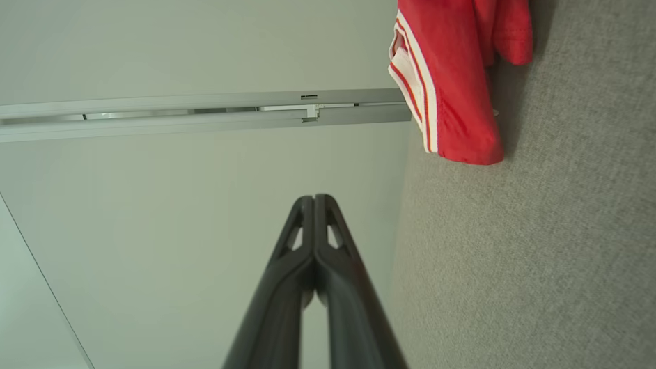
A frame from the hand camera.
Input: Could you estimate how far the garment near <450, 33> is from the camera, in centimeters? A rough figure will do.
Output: 18 cm.
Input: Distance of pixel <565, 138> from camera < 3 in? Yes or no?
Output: No.
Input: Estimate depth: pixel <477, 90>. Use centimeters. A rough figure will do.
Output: 19 cm.
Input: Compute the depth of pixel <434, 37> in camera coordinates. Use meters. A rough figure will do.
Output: 0.18 m.
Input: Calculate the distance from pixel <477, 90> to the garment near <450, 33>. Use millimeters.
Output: 35 mm.
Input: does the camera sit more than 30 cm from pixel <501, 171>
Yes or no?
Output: No.
